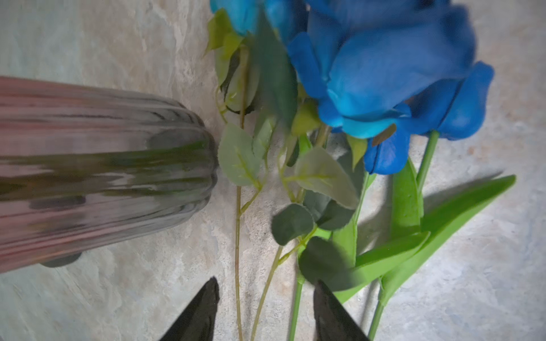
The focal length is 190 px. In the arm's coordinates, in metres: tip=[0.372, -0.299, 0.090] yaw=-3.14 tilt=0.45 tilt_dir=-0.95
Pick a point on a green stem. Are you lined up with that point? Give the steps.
Green stem: pixel (380, 307)
Spot straight below the gripper: (290, 227)
Offset right in the image ≈ 0.072 m
Offset up in the image ≈ -0.051 m
Image right, in the arm's axes = (cos(yaw), sin(yaw)) = (cos(-3.14), sin(-3.14)) = (-1.000, -0.002)
Image up, in the arm's axes = (-sin(yaw), cos(yaw)) = (0.002, -1.000)
Move = offset right × image right + offset up × image up = 0.072 × (-1.000, -0.002) + (-0.051) × (0.002, -1.000) = (-0.072, 0.051) m
Target = tip + move = (0.372, -0.299) + (-0.072, 0.051) = (0.300, -0.248) m
Distance to move = √((-0.072)² + 0.051²) = 0.088 m
Lined up (within 0.02 m)? 0.088 ≥ 0.02, so no
